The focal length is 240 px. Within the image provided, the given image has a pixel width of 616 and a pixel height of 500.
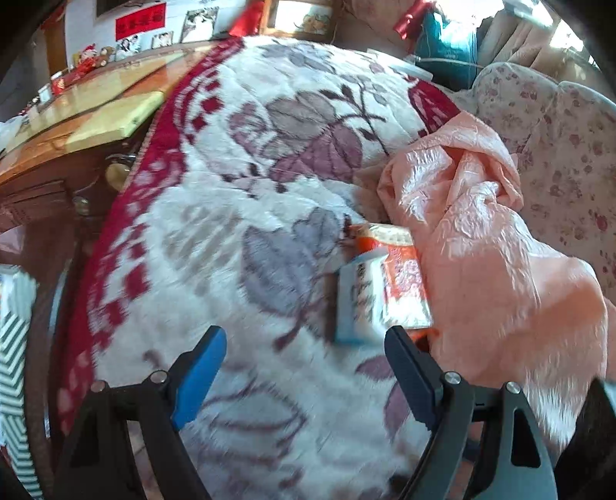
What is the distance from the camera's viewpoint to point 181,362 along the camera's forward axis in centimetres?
7.9

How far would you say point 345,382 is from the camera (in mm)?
159

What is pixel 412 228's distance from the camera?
0.740 ft

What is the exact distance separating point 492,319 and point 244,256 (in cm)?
22.1

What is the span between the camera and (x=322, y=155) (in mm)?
272

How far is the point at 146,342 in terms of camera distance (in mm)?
140

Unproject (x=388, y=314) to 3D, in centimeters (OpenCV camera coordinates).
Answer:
(6.7, 4.0, 17.8)

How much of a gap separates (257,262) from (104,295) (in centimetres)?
14.4

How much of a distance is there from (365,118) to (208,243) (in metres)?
0.247

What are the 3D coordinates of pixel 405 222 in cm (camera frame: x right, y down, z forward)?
(10.7, -4.5, 23.1)

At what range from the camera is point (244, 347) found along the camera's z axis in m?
0.156

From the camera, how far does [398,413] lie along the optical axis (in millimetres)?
155

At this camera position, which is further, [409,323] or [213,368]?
[409,323]

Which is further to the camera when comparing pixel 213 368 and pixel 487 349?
pixel 487 349

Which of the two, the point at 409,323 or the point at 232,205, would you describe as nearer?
the point at 409,323

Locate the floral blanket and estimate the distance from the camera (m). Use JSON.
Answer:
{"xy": [239, 239], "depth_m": 0.198}

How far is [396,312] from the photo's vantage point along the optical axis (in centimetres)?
18.1
